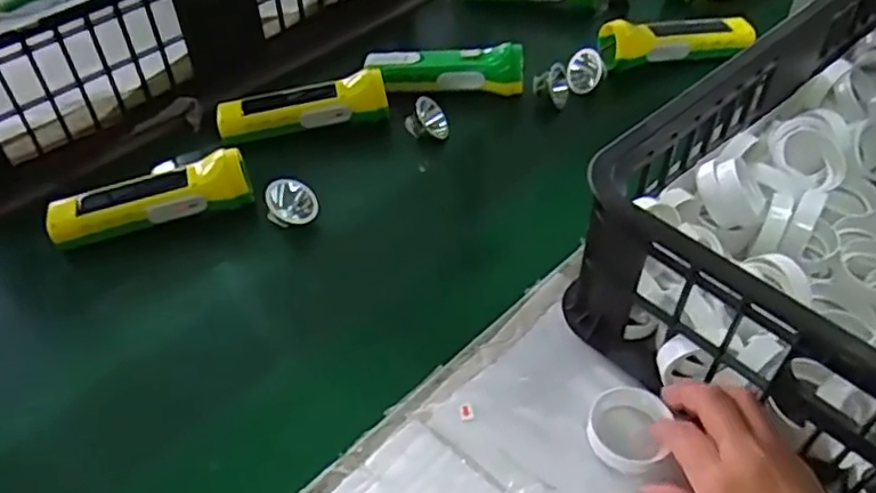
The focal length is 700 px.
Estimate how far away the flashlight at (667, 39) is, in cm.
74.8
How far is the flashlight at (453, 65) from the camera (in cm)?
72.1
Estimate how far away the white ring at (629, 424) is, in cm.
44.6
